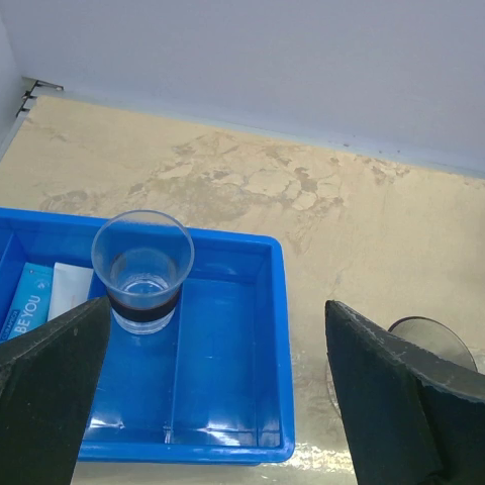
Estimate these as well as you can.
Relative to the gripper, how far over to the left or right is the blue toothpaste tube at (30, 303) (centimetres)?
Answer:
18.7 cm to the left, more or less.
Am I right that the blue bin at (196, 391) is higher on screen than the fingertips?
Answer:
No.
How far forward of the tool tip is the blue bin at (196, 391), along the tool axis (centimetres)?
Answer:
6.6 cm in the pointing direction.
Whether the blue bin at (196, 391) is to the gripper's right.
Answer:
no
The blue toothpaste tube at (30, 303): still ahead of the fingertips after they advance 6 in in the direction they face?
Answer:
no
